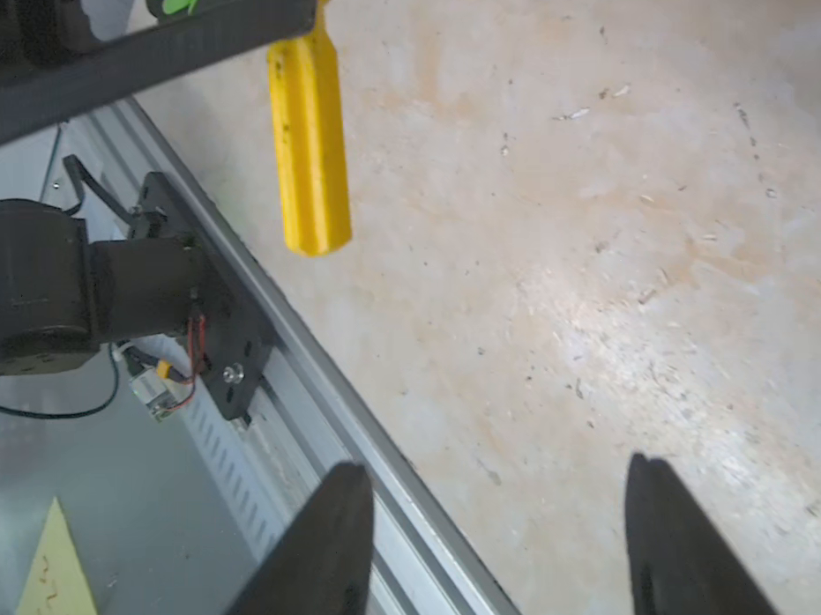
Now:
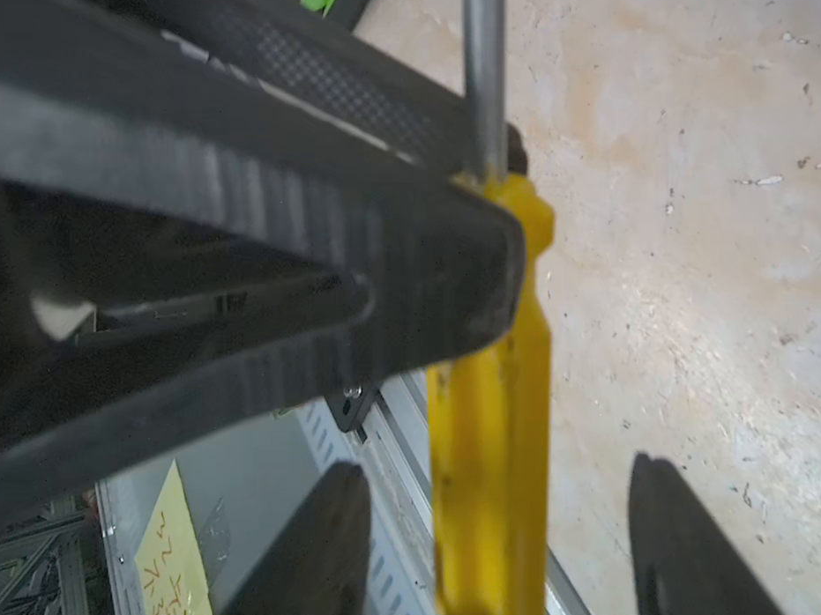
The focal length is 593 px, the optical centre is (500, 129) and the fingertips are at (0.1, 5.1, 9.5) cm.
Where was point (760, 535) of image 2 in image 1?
[590, 421]
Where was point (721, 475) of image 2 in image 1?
[558, 377]
